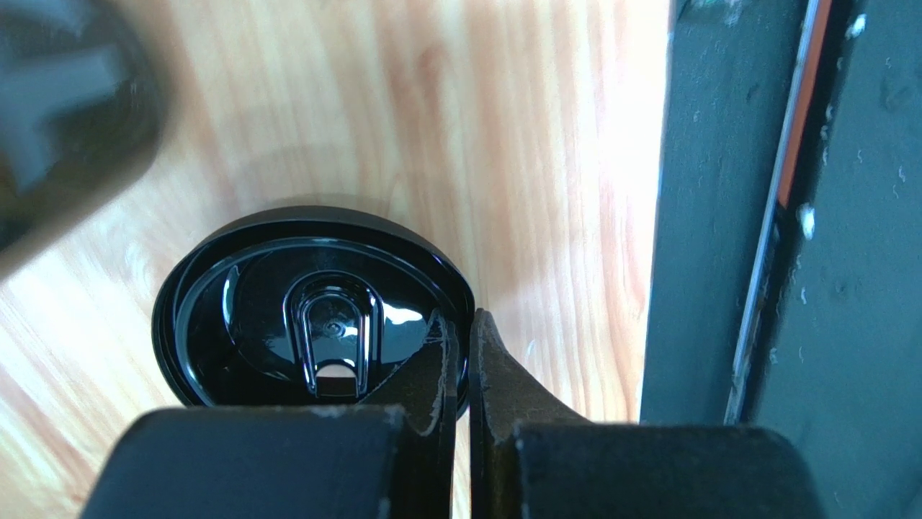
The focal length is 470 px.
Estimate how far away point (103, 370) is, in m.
0.192
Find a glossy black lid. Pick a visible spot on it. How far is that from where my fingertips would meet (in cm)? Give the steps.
Where the fingertips would meet: pixel (465, 323), depth ~ 14.9 cm
Glossy black lid: pixel (312, 290), depth ~ 13.9 cm
Forward = object depth - fingertip depth = 13.9 - 14.9 = -1.0 cm
Right of the fingertips ~ -4.6 cm
Down from the fingertips ~ -1.1 cm
Total distance = sqrt(forward**2 + right**2 + down**2) = sqrt((-1.0)**2 + (-4.6)**2 + (-1.1)**2) = 4.8 cm
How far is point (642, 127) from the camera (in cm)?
12.0
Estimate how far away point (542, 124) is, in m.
0.123
